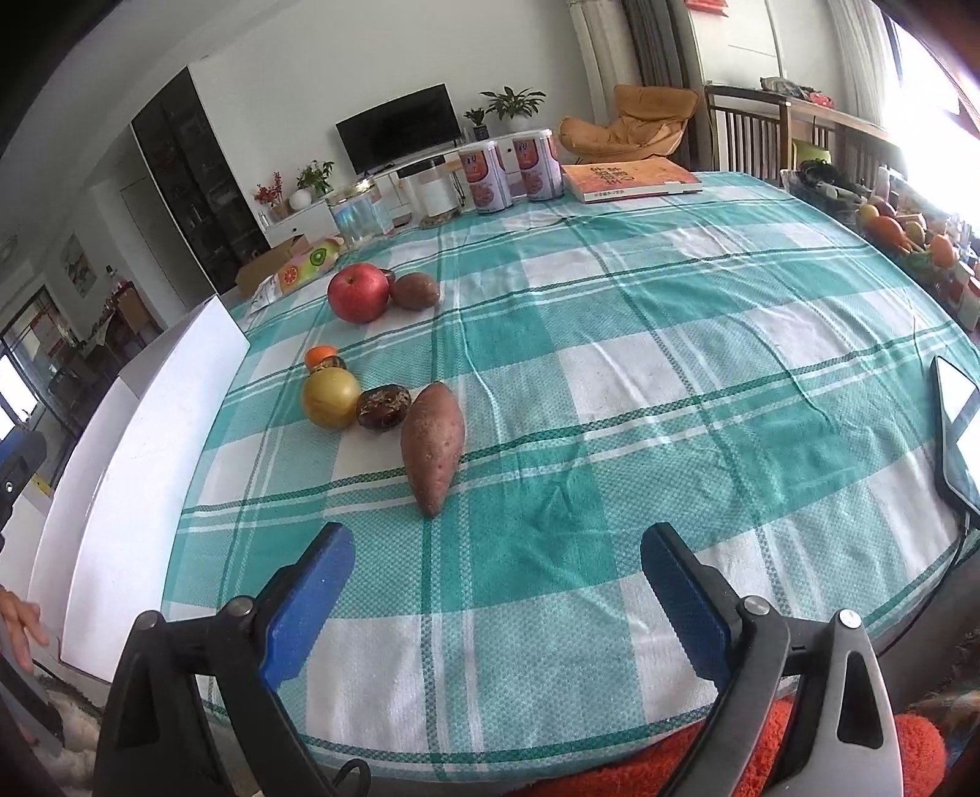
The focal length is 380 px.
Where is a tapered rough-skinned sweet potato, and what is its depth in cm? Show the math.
Position in the image: (433, 430)
Opposite edges: (401, 443), (460, 454)
Size in pixels = √((460 − 401)² + (454 − 443)²) = 60 px
Actual size ≈ 3.6 cm
Depth = focal length × actual size ÷ size in pixels = 380 × 3.6 ÷ 60 = 22.8 cm
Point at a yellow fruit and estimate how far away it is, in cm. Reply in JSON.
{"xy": [331, 391], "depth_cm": 25.9}
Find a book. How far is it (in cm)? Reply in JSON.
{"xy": [655, 175], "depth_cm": 46.6}
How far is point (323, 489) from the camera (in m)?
0.247
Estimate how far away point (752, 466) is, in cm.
17.7
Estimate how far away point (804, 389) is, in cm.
19.5
